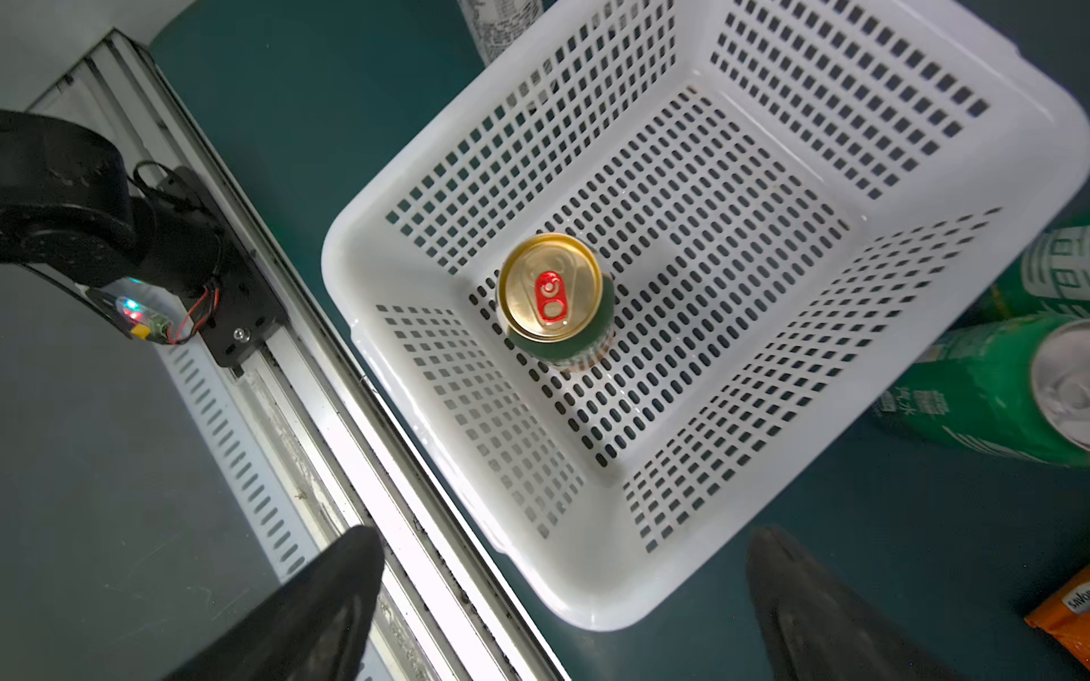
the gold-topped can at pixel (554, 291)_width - 61 millimetres
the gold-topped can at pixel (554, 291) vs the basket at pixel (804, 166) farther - the basket
